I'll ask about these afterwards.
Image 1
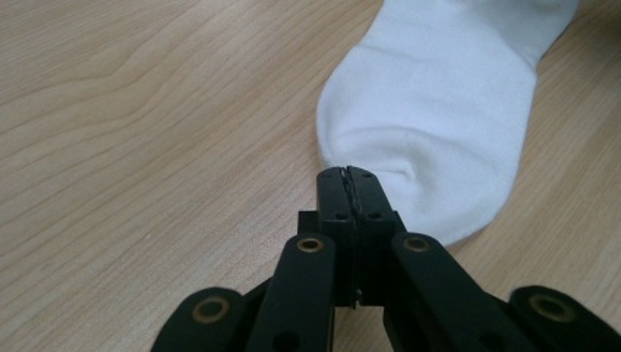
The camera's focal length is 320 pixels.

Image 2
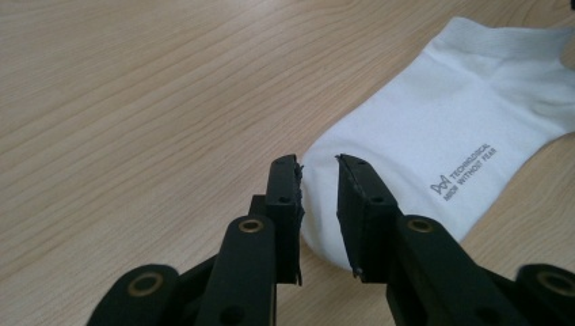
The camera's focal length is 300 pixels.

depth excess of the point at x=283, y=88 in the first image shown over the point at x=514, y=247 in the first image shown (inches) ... 1.0
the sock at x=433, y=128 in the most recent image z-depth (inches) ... 6.5
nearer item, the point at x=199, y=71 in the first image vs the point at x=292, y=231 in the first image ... point at x=292, y=231 in the first image
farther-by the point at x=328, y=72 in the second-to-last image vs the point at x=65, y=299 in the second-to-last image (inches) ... 1.7
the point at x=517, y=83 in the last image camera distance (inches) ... 7.1
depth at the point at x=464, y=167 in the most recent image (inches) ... 6.1
